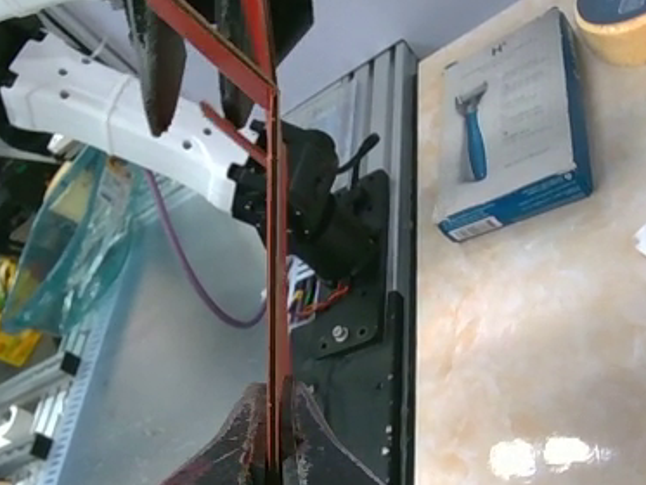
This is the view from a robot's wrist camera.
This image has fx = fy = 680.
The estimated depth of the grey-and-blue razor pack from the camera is 52.5 cm.
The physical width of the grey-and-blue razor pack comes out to 11.9 cm.
